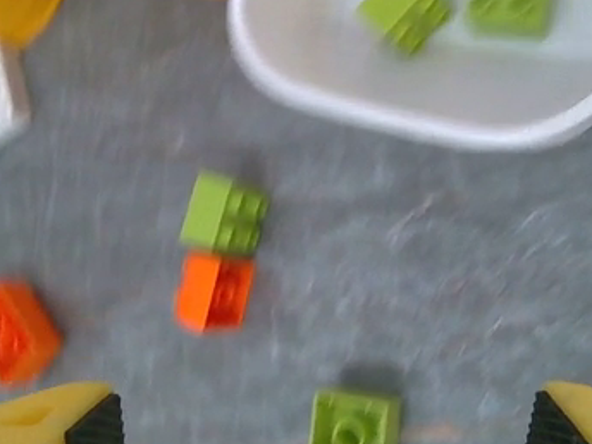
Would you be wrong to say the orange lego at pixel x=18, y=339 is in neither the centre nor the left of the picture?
Yes
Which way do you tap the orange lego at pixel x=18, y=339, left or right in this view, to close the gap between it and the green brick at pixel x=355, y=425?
Right
